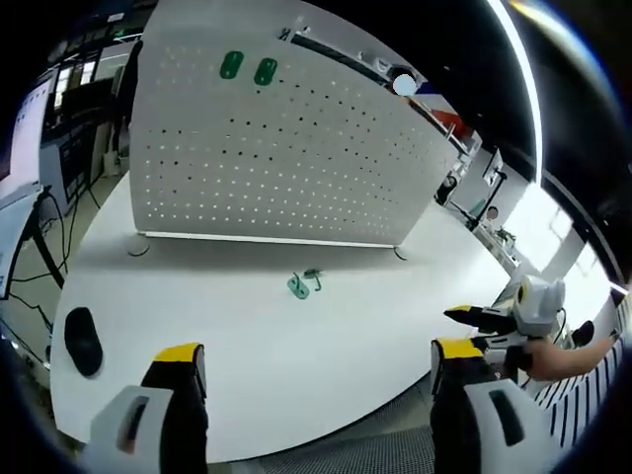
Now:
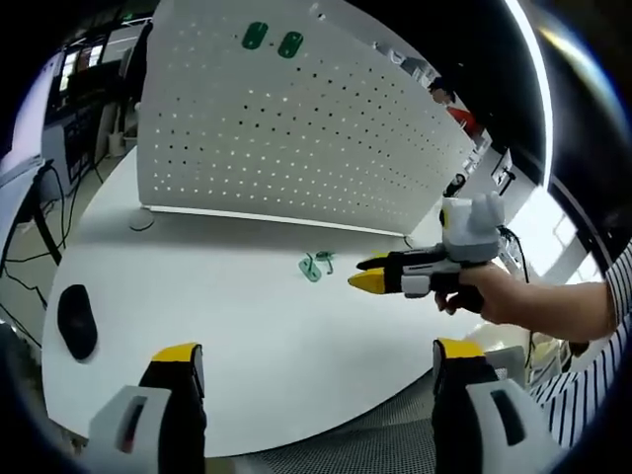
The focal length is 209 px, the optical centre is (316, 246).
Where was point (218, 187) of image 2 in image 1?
[208, 212]
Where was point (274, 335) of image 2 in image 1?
[265, 351]
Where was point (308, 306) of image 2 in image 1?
[297, 323]
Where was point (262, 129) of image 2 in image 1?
[245, 156]
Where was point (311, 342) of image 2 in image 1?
[301, 356]
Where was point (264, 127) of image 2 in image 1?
[246, 154]
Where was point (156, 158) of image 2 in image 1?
[148, 188]
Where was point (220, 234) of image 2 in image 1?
[212, 257]
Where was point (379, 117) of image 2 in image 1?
[358, 134]
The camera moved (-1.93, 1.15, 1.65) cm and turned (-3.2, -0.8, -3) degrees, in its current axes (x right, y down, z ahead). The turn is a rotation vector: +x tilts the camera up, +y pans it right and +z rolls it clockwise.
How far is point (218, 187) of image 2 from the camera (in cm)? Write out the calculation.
In image 1: (208, 212)
Lens distortion: too large to triangulate
Depth ≈ 32.0 cm
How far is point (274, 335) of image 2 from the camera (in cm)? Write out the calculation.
In image 1: (265, 351)
Lens distortion: too large to triangulate
Depth ≈ 25.3 cm
